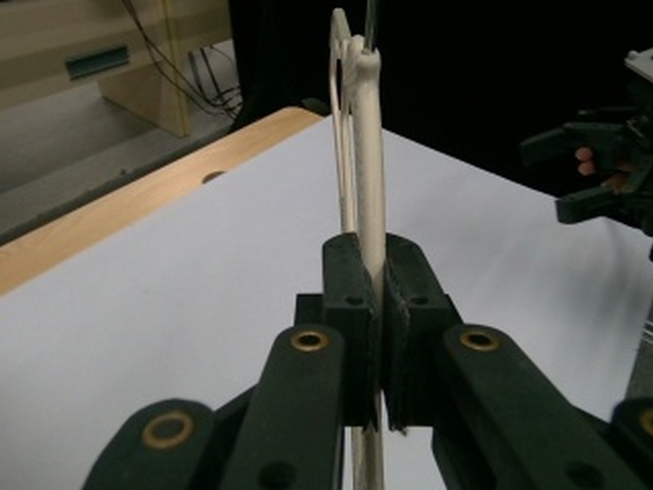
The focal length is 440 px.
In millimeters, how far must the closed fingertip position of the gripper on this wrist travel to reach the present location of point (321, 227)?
404

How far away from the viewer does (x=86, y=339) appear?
1.263 ft

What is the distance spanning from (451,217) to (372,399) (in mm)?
486

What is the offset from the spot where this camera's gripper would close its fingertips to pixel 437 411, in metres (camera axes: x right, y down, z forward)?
(0.012, 0.022, -0.034)

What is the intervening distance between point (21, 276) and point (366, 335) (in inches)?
19.69

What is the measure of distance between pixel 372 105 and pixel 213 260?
1.315 ft

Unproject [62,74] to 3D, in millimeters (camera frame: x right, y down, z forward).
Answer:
(-817, -528, 1351)

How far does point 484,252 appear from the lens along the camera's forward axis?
501 mm

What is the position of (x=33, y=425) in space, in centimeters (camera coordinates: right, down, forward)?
(-22.0, 13.6, 32.7)

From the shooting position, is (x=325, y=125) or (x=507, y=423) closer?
(x=507, y=423)

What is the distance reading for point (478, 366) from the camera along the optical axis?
0.214 ft

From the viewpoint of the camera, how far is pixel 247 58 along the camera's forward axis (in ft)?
5.17

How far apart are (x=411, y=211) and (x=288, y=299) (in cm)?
20.5

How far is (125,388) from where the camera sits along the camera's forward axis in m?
0.35

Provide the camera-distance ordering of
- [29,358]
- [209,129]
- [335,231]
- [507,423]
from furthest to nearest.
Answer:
[209,129]
[335,231]
[29,358]
[507,423]

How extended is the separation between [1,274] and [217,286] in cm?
23.5

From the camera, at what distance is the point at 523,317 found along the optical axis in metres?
0.43

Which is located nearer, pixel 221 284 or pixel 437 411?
pixel 437 411

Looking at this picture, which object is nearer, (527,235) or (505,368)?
(505,368)

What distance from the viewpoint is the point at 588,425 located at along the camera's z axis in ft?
0.18

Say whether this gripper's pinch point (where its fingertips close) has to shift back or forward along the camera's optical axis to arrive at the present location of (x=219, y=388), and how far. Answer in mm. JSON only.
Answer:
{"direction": "forward", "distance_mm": 247}

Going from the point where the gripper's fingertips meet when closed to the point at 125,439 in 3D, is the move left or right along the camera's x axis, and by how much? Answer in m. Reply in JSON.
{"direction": "left", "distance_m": 0.033}

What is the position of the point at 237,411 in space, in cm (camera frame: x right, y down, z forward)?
(-1.4, 2.5, 6.7)

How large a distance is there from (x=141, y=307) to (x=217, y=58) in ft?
5.71

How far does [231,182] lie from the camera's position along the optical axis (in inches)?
22.44

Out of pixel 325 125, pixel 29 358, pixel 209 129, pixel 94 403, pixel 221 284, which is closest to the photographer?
pixel 94 403

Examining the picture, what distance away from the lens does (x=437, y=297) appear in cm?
8.1
